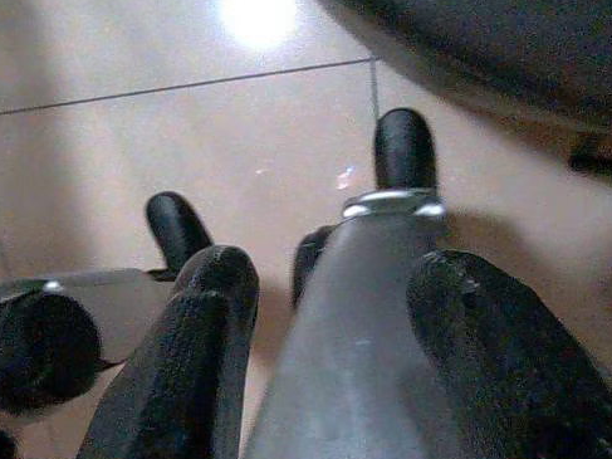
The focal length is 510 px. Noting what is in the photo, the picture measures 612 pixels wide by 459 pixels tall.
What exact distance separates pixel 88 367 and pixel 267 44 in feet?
1.30

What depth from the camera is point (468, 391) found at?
75 mm

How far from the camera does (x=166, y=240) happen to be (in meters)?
0.65

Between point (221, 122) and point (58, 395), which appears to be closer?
point (58, 395)

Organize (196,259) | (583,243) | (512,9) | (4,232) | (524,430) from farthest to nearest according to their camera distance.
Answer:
(4,232)
(583,243)
(512,9)
(196,259)
(524,430)

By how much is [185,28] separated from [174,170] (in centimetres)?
16.8

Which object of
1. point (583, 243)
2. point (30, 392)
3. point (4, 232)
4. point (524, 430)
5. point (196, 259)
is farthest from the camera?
point (4, 232)

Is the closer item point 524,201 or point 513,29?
point 513,29

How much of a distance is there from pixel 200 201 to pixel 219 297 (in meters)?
0.57

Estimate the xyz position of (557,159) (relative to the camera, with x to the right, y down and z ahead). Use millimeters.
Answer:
(266, -74, 542)

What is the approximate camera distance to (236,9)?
57.4 cm

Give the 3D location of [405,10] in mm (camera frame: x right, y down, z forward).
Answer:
(36, -80, 187)

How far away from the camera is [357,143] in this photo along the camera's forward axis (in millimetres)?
586

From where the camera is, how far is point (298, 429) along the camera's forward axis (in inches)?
4.89

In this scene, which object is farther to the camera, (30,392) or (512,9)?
(30,392)

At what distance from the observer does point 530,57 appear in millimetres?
180

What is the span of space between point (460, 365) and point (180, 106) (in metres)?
0.59

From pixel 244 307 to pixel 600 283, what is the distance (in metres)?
0.58

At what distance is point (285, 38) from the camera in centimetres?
57.2

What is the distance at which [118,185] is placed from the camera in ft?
2.13

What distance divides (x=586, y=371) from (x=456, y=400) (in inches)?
0.82

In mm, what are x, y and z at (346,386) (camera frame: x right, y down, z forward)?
(10, 40, 131)

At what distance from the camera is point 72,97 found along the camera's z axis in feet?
2.08
